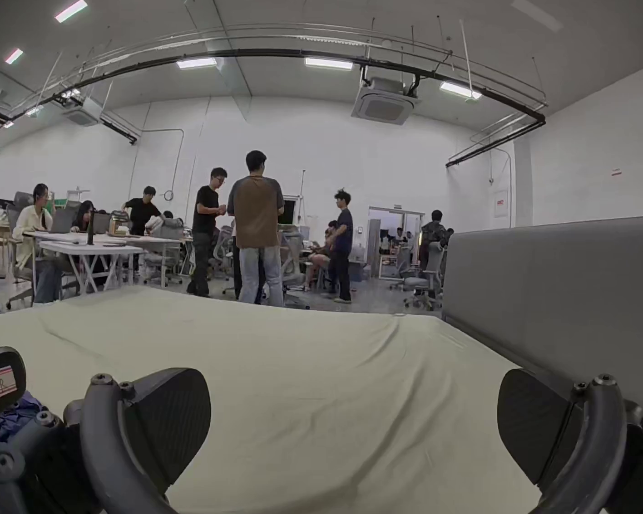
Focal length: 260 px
the surface at (545, 78) observed depth: 343 cm
the surface at (355, 123)–the surface at (556, 202) distance: 641 cm
further back: the surface at (339, 43) or the surface at (538, 209): The surface at (538, 209)
the surface at (350, 85)/the surface at (355, 123) farther from lens: The surface at (355, 123)
dist the surface at (545, 78) to the surface at (339, 43): 497 cm
viewer distance to the surface at (305, 224): 722 cm
distance the surface at (538, 209) to the surface at (305, 224): 700 cm
